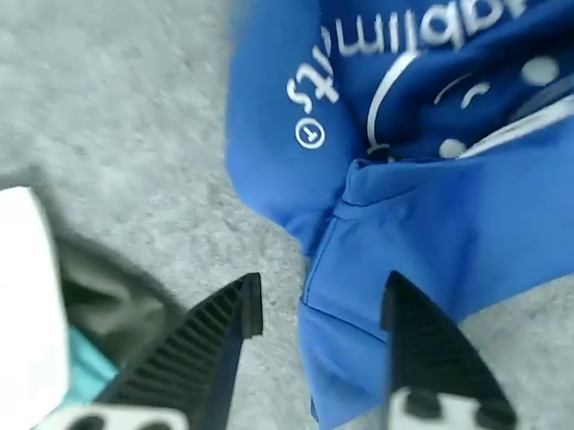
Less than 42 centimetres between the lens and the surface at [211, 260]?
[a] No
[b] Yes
[b]

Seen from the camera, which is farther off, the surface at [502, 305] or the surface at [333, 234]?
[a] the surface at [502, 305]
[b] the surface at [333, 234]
[a]

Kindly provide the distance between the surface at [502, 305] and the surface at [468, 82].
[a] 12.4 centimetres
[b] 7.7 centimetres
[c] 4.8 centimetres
[a]

